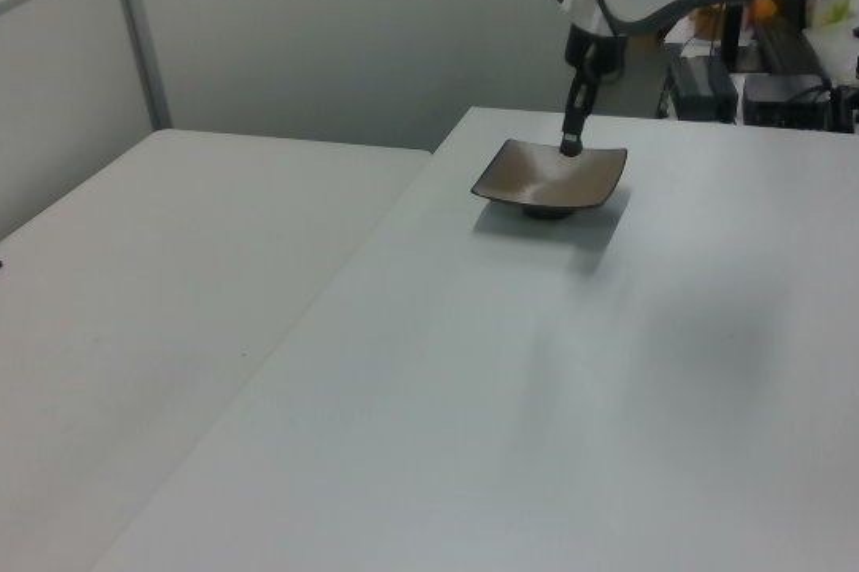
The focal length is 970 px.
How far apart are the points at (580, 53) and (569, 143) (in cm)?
13.3
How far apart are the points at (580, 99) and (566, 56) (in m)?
0.060
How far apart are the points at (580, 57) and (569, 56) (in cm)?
2.0
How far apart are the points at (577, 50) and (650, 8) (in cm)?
19.6
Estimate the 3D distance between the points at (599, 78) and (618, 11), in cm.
22.9
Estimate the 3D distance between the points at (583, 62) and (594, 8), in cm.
7.4
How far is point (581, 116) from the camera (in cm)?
126.0
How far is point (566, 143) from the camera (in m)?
1.330
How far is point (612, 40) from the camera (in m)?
1.225
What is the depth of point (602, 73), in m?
1.244
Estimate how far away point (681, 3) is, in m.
1.028
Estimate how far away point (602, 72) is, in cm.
124.2
